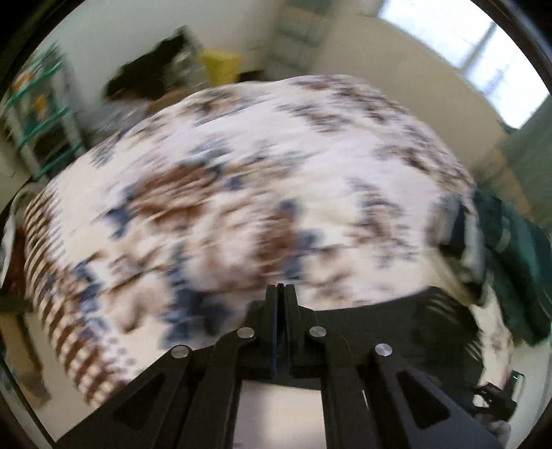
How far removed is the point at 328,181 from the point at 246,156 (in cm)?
19.9

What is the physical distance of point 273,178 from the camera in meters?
0.44

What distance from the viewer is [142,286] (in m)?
0.27

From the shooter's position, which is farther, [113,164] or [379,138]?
[379,138]

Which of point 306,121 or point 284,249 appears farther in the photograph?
point 306,121

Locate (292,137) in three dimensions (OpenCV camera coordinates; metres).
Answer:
(0.042, -0.253, 0.523)

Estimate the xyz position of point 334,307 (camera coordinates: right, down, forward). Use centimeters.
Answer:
(10.2, 13.2, 35.0)

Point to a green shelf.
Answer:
[45,114]

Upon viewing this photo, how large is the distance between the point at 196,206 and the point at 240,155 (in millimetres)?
162

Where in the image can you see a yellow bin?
(221,66)

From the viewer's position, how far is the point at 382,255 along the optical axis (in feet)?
1.44

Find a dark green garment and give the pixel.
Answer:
(511, 263)

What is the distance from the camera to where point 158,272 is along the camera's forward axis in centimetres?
28.8

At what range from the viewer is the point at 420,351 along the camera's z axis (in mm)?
269

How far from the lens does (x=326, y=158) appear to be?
52.3 cm

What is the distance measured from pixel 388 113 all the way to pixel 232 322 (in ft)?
3.89

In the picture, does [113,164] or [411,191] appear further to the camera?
[411,191]

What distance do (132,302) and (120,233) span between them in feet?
0.39

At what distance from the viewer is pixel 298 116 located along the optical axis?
0.59m

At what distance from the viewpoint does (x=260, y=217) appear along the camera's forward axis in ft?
1.26
